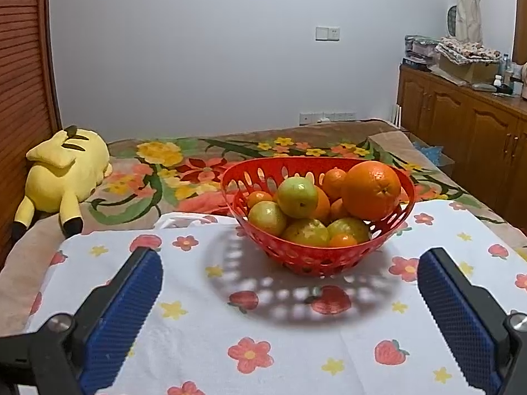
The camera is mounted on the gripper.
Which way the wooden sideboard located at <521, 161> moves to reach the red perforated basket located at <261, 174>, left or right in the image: left.
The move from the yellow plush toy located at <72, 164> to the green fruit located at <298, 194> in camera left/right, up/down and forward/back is 67.2 centimetres to the right, 1.8 centimetres down and 49.2 centimetres back.
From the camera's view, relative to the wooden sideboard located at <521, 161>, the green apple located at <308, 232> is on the left.
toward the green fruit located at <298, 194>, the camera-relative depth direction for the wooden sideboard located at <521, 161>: closer
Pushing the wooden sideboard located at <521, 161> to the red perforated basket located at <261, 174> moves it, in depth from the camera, closer
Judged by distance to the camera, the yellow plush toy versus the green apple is farther.
